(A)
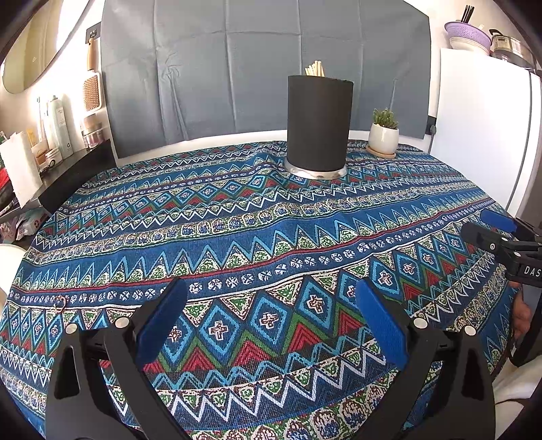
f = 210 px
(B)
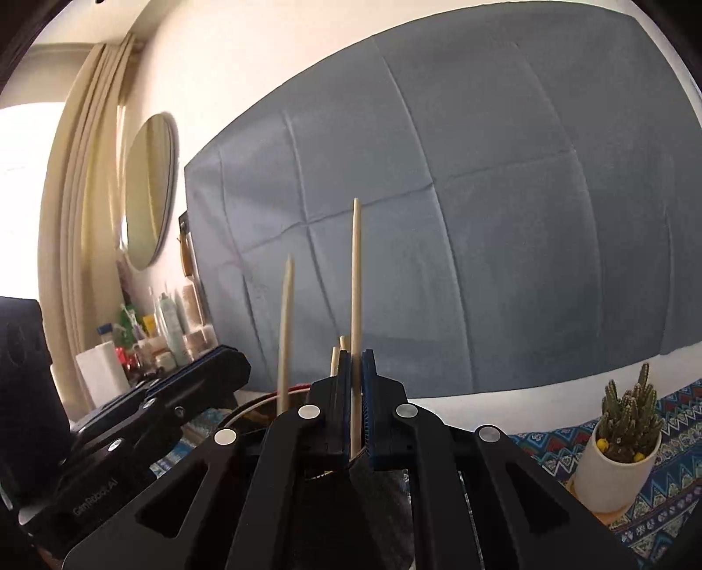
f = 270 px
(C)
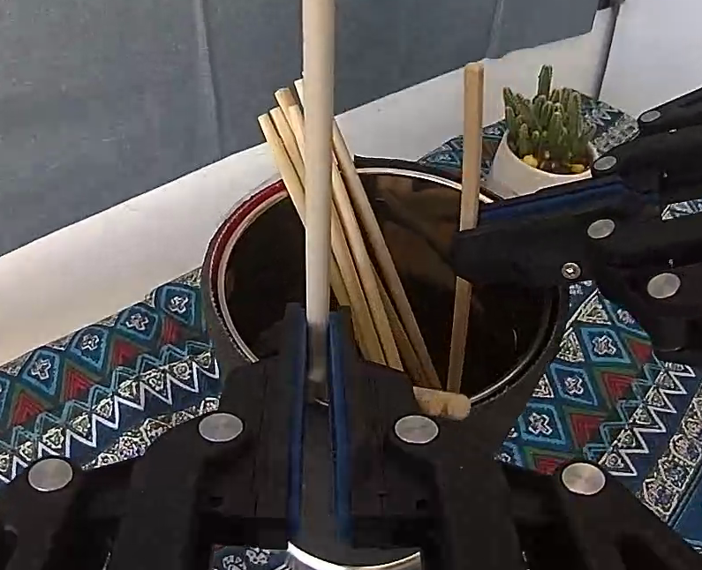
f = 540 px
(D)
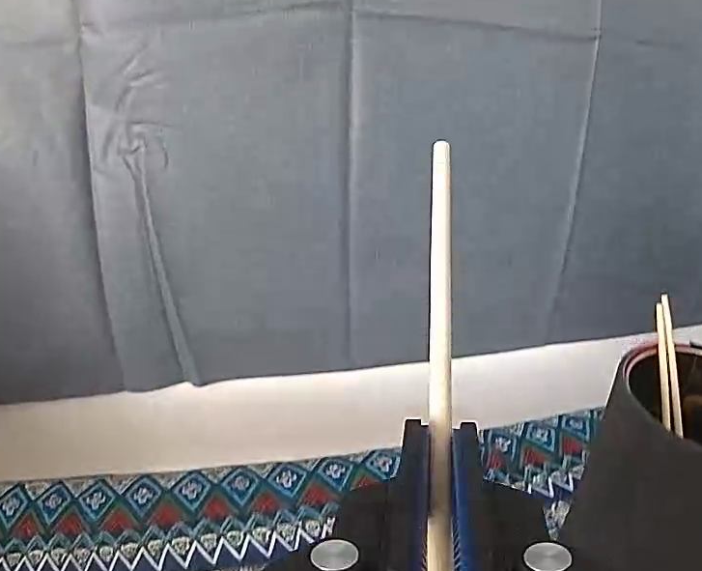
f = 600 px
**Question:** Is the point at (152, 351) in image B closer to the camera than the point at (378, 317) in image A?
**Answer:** no

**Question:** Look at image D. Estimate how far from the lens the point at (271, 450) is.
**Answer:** 55.6 centimeters

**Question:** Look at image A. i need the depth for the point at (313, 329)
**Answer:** 13.3 centimeters

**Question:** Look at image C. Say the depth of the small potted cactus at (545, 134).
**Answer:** 33.0 centimeters

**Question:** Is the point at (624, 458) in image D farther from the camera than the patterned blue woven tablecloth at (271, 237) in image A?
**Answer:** yes

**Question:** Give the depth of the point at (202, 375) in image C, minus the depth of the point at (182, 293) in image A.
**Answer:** 21.5 centimeters

